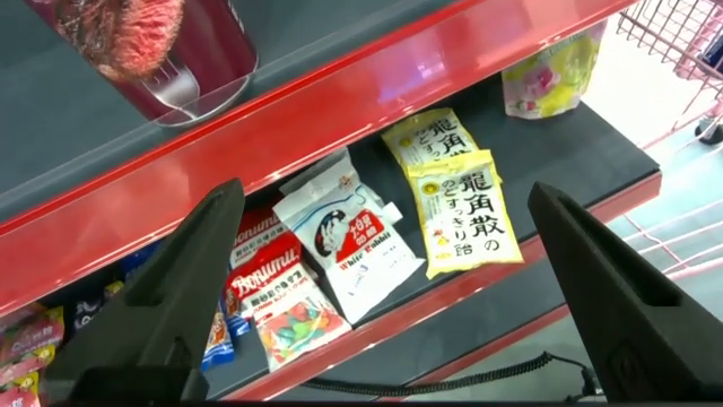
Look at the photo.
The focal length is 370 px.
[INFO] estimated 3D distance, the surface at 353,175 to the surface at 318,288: 18.3 cm
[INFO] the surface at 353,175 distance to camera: 59.2 cm
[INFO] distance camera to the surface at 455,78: 19.4 cm
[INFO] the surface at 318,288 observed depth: 53.5 cm
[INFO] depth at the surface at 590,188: 55.7 cm
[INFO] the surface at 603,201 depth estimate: 54.9 cm
